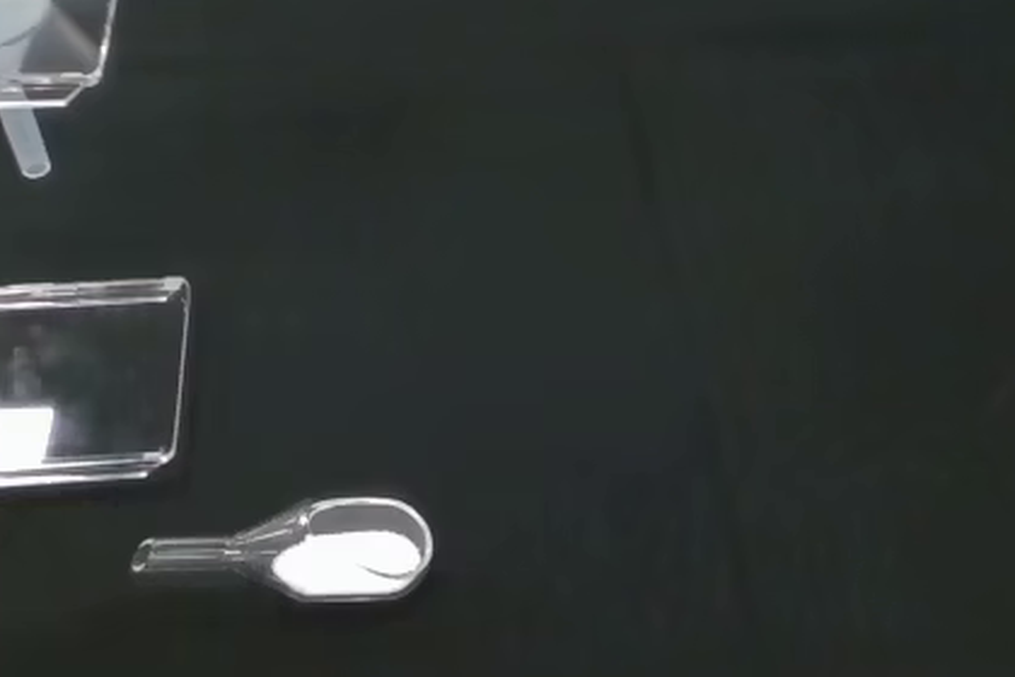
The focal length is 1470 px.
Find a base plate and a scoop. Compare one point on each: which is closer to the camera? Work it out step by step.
Base plate: pixel (66, 368), depth ≈ 60.3 cm
Scoop: pixel (356, 547), depth ≈ 53.2 cm
Depths: 53.2 < 60.3
Answer: scoop
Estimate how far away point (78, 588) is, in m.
0.529
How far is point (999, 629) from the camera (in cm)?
52.3
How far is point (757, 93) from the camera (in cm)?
74.1
